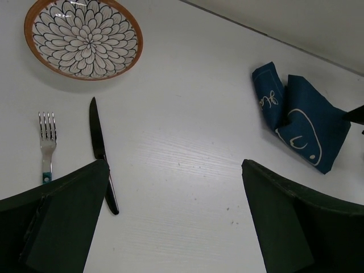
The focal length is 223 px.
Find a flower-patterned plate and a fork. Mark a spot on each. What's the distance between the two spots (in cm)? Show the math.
Flower-patterned plate: pixel (83, 38), depth ~ 43.6 cm
Fork: pixel (47, 142), depth ~ 36.6 cm
Offset across the image ~ 20.7 cm
Depth offset = 43.6 - 36.6 = 7.0 cm
Total distance = sqrt(offset across the image**2 + depth offset**2) = sqrt(20.7**2 + 7.0**2) = 21.9 cm
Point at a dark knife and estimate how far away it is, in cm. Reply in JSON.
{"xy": [99, 148], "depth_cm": 38.9}
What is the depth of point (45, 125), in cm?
36.9
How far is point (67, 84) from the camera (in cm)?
40.6
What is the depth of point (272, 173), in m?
0.112
